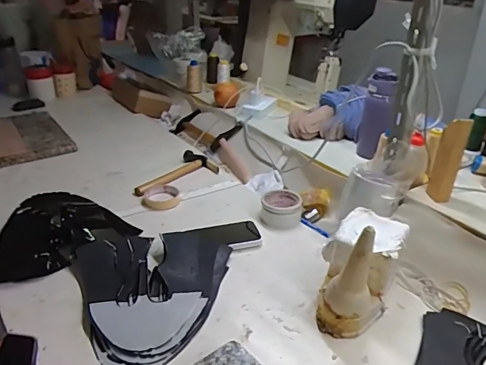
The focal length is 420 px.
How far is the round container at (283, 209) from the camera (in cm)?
97.2
